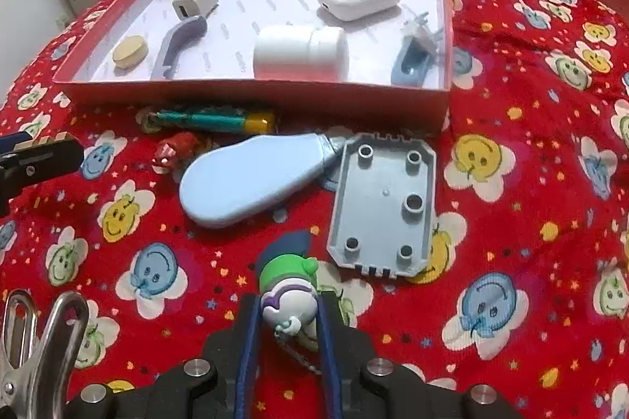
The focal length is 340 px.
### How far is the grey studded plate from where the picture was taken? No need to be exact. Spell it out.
fifteen centimetres

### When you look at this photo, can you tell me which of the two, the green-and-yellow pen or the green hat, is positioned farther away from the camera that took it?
the green-and-yellow pen

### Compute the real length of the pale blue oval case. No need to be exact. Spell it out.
eight centimetres

